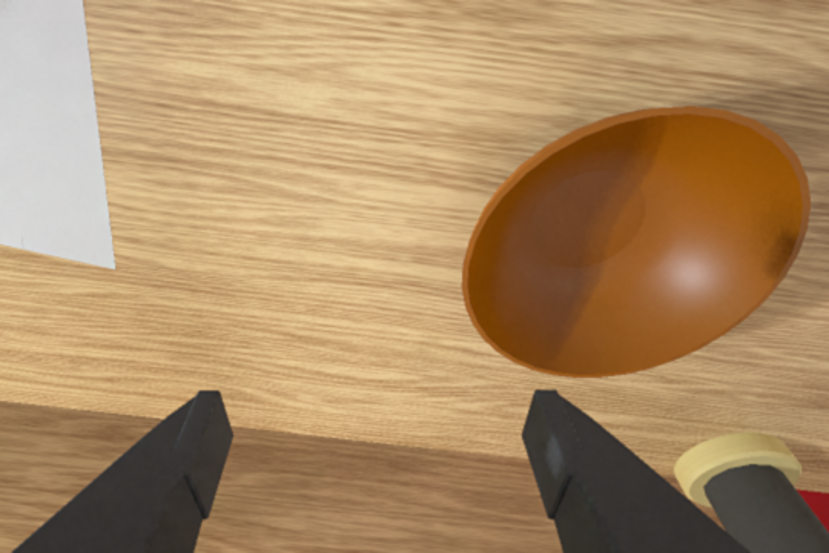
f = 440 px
What is the fingertip distance to the bowl at 634,241? Use a full sentence.
Right now, the bowl at 634,241 is 8.8 inches from the gripper tips.
For alignment with the surface at 809,377, what lateral step should the arm take? Use a full sentence.
Taken left-right from the claw, the surface at 809,377 is located 13.0 inches to the right.
Determine the left-right offset of the surface at 9,174 from the fingertips. Use a full sentence.
I need to move sideways to line up with the surface at 9,174, and the move is 8.8 inches to the left.
Which direction, left or right, aligns the end effector with the surface at 297,254? Use a full sentence.
The surface at 297,254 lies to the gripper's left.
